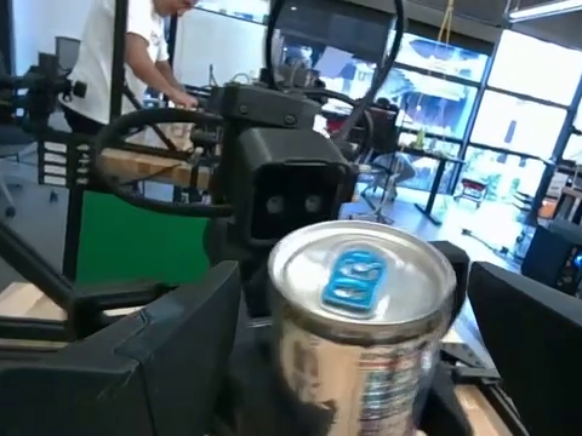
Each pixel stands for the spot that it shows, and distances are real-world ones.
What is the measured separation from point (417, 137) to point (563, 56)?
205.4 cm

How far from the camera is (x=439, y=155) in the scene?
4465 millimetres

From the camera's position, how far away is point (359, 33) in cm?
441.2

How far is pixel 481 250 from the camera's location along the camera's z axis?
367.1cm

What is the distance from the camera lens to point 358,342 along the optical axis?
0.095 metres

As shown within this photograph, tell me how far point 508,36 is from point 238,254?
5.413 m

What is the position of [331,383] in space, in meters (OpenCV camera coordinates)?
(0.011, 0.043, 0.101)

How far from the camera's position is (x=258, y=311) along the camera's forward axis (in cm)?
17.8

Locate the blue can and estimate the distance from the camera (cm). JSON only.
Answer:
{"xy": [360, 285], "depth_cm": 10.6}

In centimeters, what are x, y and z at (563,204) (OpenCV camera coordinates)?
(248.9, -12.7, 336.1)

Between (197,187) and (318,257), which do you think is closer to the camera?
(318,257)

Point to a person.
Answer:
(150, 69)

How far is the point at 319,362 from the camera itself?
100 millimetres

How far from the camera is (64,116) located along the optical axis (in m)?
1.655

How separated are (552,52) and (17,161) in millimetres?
5627

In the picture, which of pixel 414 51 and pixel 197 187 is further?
pixel 414 51

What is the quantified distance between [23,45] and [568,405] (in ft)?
14.111

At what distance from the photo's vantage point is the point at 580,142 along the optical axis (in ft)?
11.788

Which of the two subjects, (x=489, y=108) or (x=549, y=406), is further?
(x=489, y=108)
